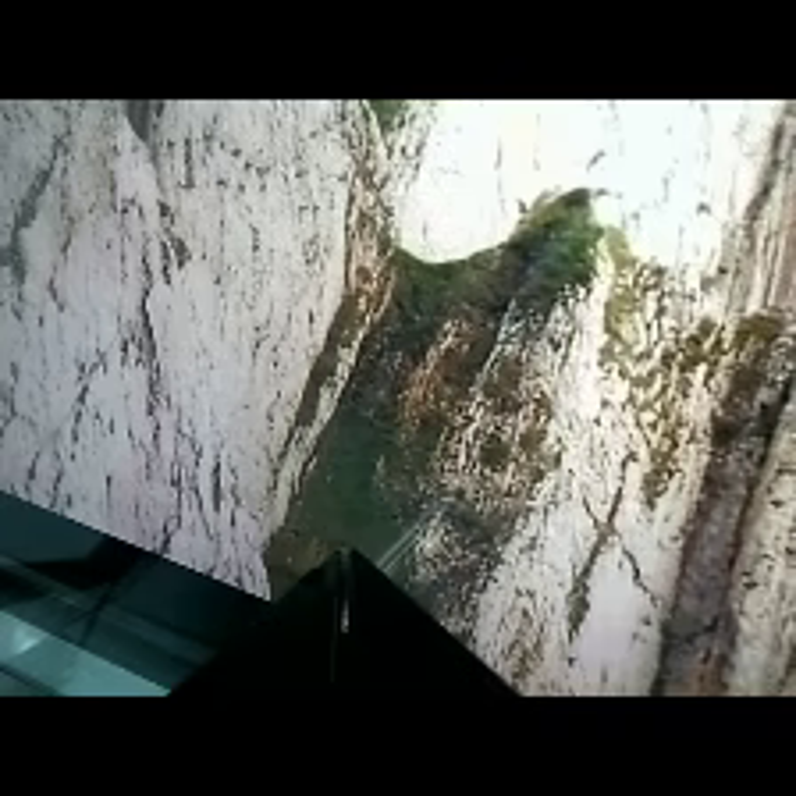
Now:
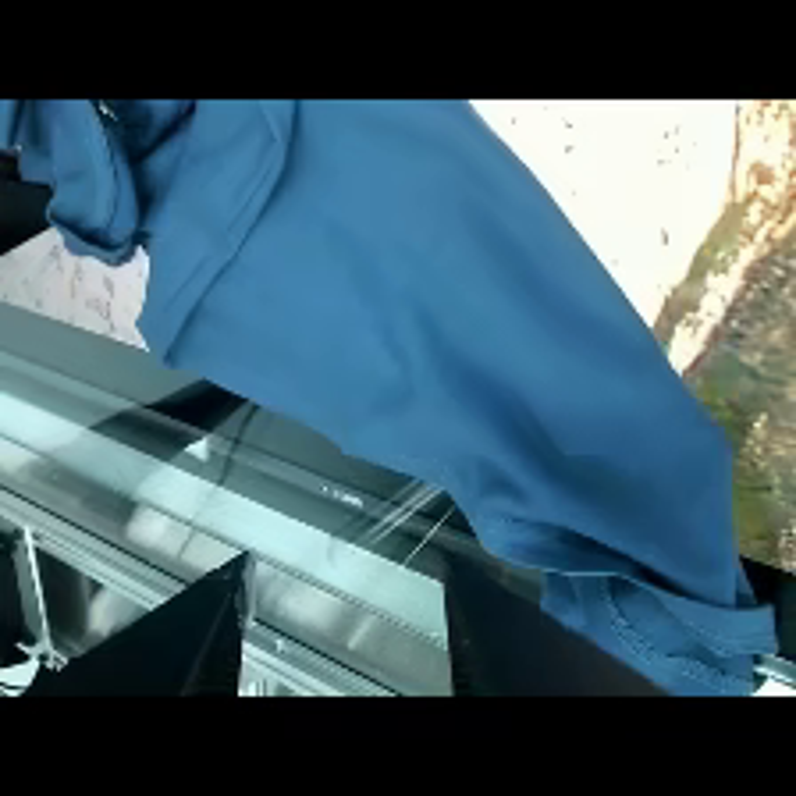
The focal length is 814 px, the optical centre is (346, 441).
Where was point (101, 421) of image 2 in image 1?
out of view
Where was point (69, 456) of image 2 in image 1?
out of view
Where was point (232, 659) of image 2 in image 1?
on the gripper
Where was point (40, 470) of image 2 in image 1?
out of view
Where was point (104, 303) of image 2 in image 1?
out of view
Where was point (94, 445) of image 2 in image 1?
out of view
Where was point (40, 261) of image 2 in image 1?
out of view
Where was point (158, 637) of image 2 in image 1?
on the gripper
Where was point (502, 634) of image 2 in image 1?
on the gripper
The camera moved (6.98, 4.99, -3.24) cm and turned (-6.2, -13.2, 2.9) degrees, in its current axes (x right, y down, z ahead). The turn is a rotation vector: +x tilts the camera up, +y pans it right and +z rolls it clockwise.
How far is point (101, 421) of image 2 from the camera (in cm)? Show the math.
In image 1: out of view, so can't triangulate
Estimated depth ≈ 60.4 cm
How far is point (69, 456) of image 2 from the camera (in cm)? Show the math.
In image 1: out of view, so can't triangulate
Estimated depth ≈ 63.6 cm
